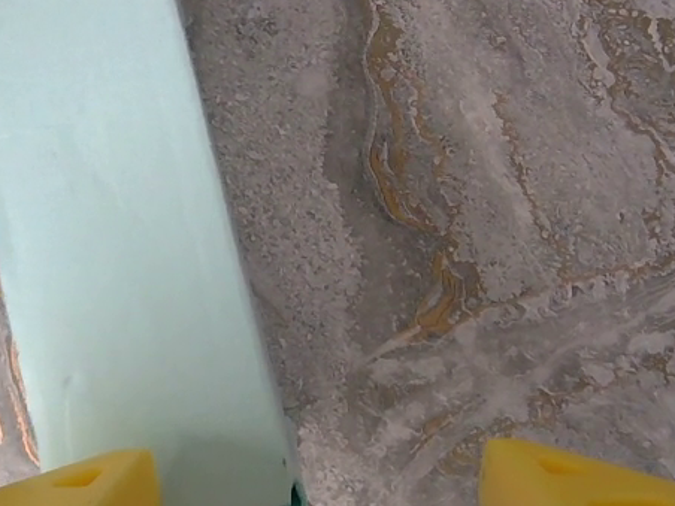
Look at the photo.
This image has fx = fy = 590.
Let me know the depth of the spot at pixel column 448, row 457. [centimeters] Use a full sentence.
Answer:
In this image, the depth of the spot at pixel column 448, row 457 is roughly 20.2 centimeters.
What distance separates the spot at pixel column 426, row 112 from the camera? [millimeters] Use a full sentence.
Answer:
From where the picture was taken, the spot at pixel column 426, row 112 is about 218 millimeters away.
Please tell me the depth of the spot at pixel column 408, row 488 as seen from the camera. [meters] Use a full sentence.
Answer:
From the lens, the spot at pixel column 408, row 488 is about 0.199 meters away.
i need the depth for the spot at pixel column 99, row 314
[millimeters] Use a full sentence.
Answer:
The camera is separated from the spot at pixel column 99, row 314 by 102 millimeters.
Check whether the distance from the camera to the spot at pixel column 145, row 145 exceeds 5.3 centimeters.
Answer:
yes
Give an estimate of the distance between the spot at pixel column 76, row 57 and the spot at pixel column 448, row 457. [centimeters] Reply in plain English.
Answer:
Straight-line distance, the spot at pixel column 76, row 57 to the spot at pixel column 448, row 457: 16.7 centimeters.
